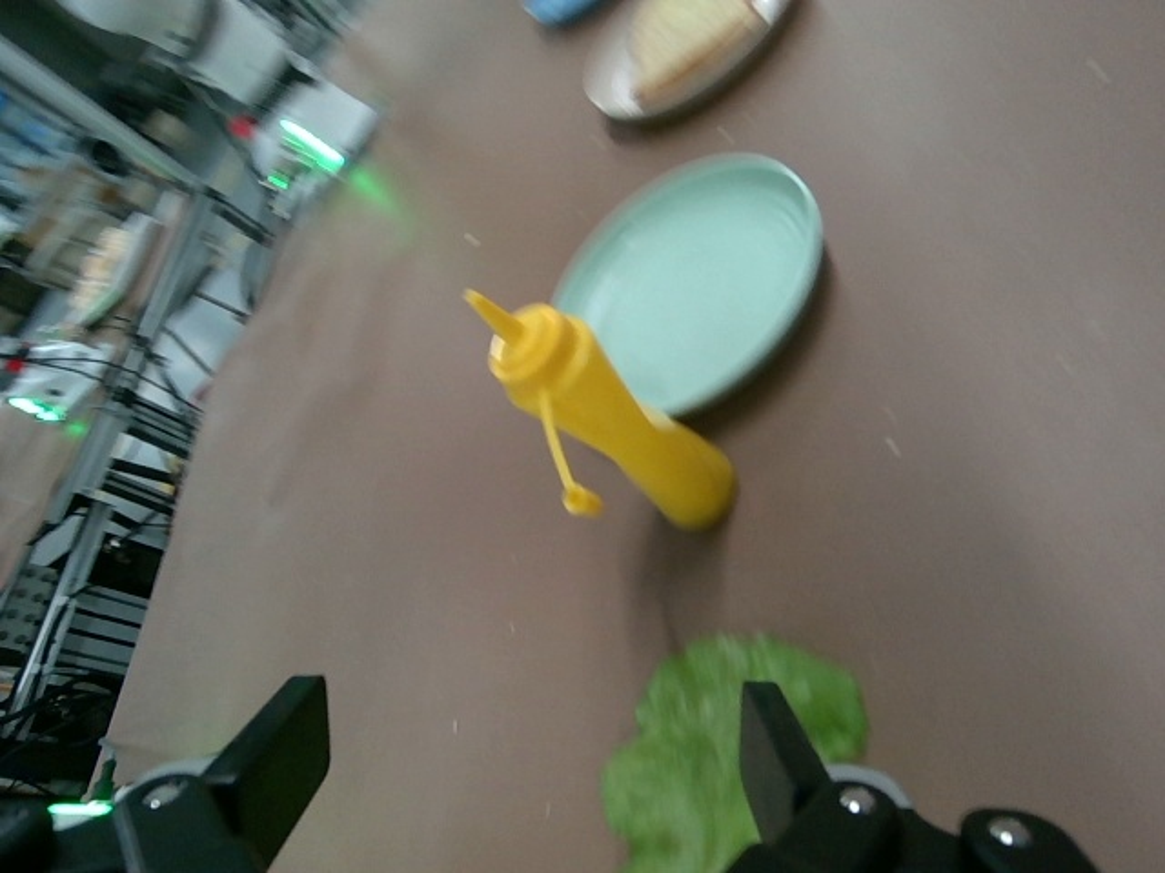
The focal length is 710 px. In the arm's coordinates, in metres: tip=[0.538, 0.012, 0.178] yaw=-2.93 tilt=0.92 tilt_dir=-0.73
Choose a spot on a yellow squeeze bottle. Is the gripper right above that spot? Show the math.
Yellow squeeze bottle: at (548, 359)
Where the gripper would land: (830, 775)
Offset right in the picture: about -0.028 m
Offset up in the picture: about 0.139 m
Picture right, in the arm's axes = (cos(yaw), sin(yaw)) = (cos(-2.93), sin(-2.93)) = (-0.978, -0.210)
Picture up, in the arm's axes = (-sin(yaw), cos(yaw)) = (0.210, -0.978)
Move = offset right * picture right + offset up * picture up = -0.028 * (-0.978, -0.210) + 0.139 * (0.210, -0.978) = (0.057, -0.130) m
Target = tip + move = (0.538, 0.012) + (0.057, -0.130) = (0.595, -0.118) m
Distance to move = sqrt(0.057^2 + (-0.130)^2) = 0.142 m
Lined up (within 0.02 m)? 0.142 >= 0.02, so no
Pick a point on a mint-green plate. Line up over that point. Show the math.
Mint-green plate: at (688, 282)
Where the gripper would land: (830, 775)
Offset right in the picture: about -0.033 m
Offset up in the picture: about 0.301 m
Picture right, in the arm's axes = (cos(yaw), sin(yaw)) = (cos(-2.93), sin(-2.93)) = (-0.978, -0.210)
Picture up, in the arm's axes = (-sin(yaw), cos(yaw)) = (0.210, -0.978)
Move = offset right * picture right + offset up * picture up = -0.033 * (-0.978, -0.210) + 0.301 * (0.210, -0.978) = (0.095, -0.287) m
Target = tip + move = (0.538, 0.012) + (0.095, -0.287) = (0.633, -0.275) m
Distance to move = sqrt(0.095^2 + (-0.287)^2) = 0.302 m
Lined up already (within 0.02 m)? 0.302 >= 0.02, so no
